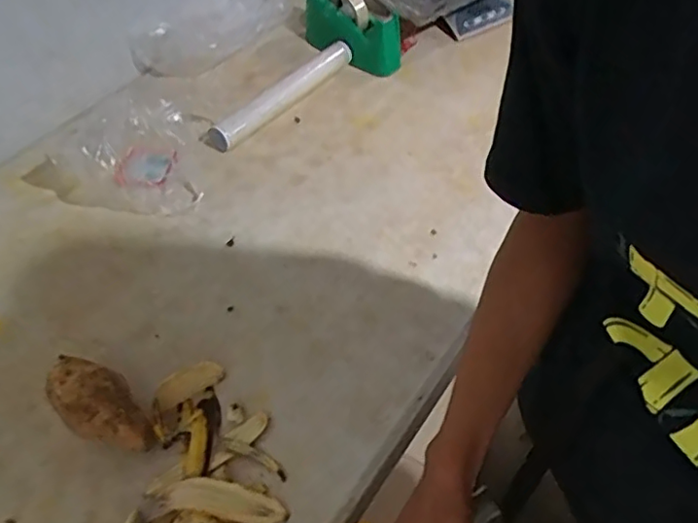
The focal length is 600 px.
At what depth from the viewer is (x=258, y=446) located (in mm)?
620

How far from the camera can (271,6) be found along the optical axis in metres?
1.122

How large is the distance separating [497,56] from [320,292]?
577 millimetres

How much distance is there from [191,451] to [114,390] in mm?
100

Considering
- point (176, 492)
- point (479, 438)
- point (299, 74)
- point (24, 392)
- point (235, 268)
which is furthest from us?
point (299, 74)

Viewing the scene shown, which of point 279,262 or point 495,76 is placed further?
point 495,76

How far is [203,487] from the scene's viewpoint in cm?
58.8

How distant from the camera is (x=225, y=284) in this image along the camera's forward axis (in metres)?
0.758

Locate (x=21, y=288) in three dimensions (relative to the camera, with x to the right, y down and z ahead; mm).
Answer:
(-421, 34, 774)

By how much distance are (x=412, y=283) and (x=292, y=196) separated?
0.767 feet

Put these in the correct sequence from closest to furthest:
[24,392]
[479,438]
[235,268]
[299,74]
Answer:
1. [479,438]
2. [24,392]
3. [235,268]
4. [299,74]

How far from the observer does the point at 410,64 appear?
1065 mm

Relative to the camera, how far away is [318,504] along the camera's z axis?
1.899 feet

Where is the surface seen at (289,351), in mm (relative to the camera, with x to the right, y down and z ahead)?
(-69, 104, 693)

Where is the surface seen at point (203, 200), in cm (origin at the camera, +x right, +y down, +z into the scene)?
(-20.5, -8.6, 84.9)

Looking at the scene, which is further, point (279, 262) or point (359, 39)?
point (359, 39)

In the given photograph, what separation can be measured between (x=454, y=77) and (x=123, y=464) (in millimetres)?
790

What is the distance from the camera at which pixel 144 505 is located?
0.583 metres

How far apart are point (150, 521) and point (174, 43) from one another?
74.6cm

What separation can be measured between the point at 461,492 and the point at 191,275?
0.450 metres

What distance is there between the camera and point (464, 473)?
0.470 m

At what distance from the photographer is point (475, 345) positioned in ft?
1.636

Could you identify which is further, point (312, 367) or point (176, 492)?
point (312, 367)
